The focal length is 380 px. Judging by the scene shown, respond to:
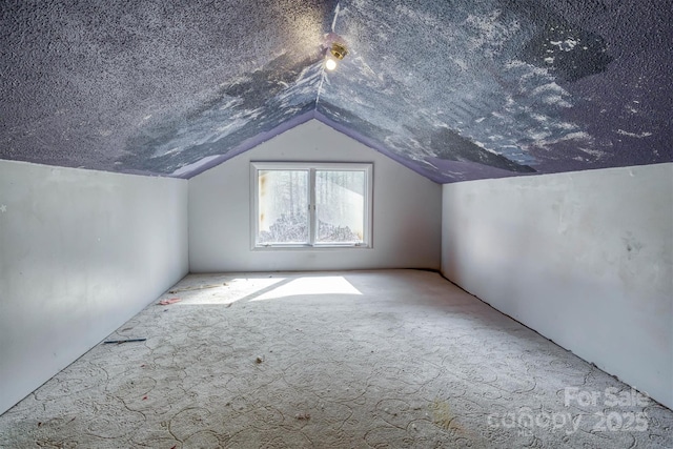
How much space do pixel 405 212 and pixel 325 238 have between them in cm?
125

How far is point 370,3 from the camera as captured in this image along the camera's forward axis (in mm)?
1847

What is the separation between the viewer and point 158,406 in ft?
6.69

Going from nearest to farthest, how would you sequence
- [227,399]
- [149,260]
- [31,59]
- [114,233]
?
1. [31,59]
2. [227,399]
3. [114,233]
4. [149,260]

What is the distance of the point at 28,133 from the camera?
5.84 ft

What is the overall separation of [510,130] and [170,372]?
8.92ft

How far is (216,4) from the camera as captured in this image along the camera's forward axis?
1537 millimetres

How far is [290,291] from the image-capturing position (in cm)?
437

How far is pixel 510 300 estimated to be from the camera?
11.7ft

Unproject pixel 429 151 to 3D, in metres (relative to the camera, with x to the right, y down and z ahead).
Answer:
(0.98, -0.77, 3.97)

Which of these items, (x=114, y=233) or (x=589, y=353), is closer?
(x=589, y=353)

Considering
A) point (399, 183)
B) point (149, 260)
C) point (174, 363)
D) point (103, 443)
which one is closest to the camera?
point (103, 443)

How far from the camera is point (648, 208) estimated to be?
2180 mm

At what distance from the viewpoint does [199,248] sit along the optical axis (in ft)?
17.4

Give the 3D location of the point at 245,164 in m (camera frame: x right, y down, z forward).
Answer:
(-1.29, -0.85, 5.31)

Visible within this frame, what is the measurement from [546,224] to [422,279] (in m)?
2.20

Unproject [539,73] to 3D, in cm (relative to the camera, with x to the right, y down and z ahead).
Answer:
(94, -70, 173)

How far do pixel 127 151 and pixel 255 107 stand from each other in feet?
3.60

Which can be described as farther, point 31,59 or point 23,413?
point 23,413

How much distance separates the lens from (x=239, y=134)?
4012 mm

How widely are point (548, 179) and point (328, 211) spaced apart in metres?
3.13

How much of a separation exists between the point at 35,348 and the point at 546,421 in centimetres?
285

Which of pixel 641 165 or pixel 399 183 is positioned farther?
pixel 399 183
